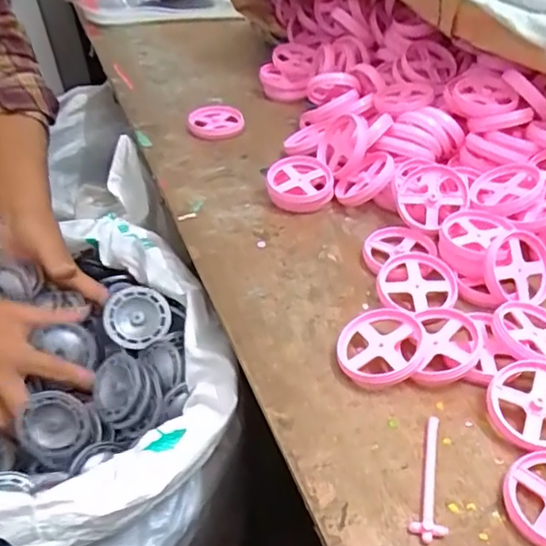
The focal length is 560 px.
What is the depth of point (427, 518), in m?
0.342
